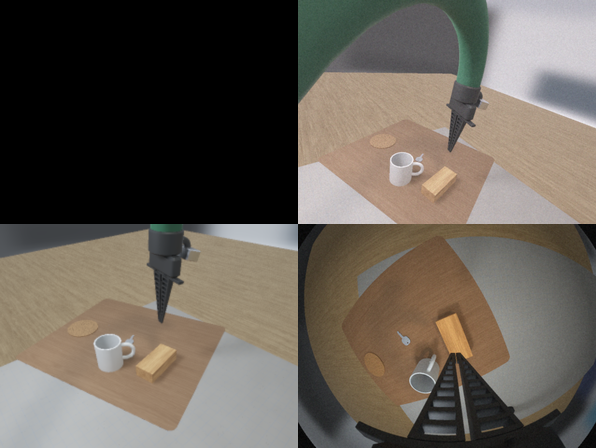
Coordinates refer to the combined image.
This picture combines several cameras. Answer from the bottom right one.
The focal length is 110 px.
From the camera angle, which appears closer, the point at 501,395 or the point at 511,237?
the point at 501,395

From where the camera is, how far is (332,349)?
1.271 m

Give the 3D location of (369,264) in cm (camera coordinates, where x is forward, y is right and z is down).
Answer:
(88.2, -97.9, -90.3)

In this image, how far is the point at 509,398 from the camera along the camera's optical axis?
347mm

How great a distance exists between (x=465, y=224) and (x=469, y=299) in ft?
4.169

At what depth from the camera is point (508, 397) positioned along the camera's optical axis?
34.6 cm

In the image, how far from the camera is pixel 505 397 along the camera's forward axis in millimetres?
346

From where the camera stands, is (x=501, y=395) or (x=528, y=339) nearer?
(x=528, y=339)

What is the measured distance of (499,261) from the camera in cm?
22.4

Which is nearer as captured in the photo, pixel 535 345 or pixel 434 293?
pixel 434 293

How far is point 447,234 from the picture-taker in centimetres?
78.3

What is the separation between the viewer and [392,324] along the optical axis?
28.7 centimetres

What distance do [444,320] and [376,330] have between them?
228mm

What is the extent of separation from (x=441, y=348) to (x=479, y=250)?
0.300 meters

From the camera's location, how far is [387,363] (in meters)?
0.325

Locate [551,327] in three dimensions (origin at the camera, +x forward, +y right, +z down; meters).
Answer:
(0.261, 0.385, -0.032)

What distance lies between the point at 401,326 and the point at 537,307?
42.6 centimetres
